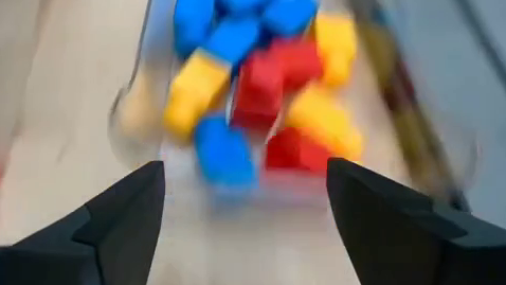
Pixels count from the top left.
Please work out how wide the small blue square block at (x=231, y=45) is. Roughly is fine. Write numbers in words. three centimetres
